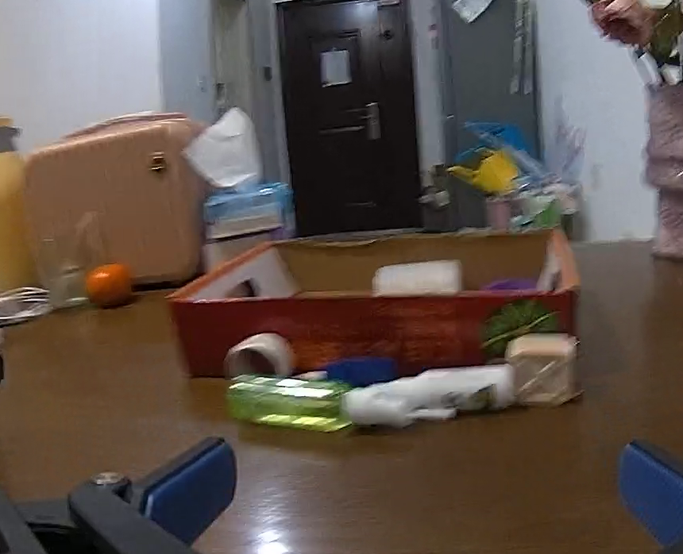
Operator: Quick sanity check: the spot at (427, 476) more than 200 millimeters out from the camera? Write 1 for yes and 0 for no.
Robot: 1
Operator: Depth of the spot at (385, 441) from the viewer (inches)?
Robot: 14.2 inches
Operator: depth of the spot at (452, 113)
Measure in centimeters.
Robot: 317.2 centimeters
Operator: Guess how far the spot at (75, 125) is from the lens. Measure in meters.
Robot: 2.985 meters
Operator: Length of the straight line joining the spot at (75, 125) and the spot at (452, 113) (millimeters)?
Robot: 2113 millimeters
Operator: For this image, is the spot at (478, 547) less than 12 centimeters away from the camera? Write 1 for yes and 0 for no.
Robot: 0
